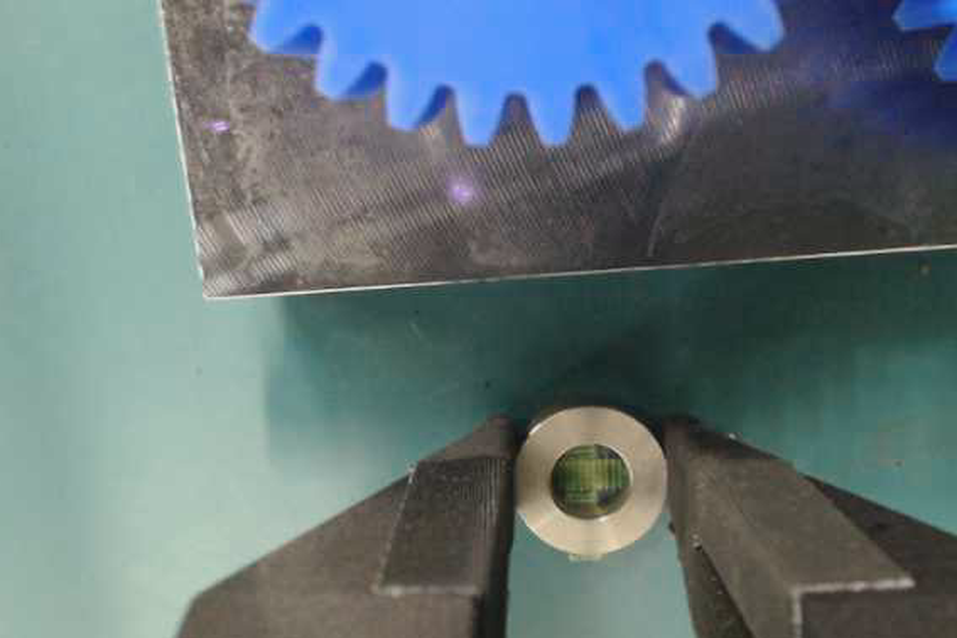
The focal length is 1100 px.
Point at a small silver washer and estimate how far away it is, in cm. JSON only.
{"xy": [593, 481], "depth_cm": 17.4}
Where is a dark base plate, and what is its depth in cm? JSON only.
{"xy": [495, 203], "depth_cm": 13.6}
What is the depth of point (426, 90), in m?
0.092
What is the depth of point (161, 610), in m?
0.181
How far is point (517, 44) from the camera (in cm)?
9.2
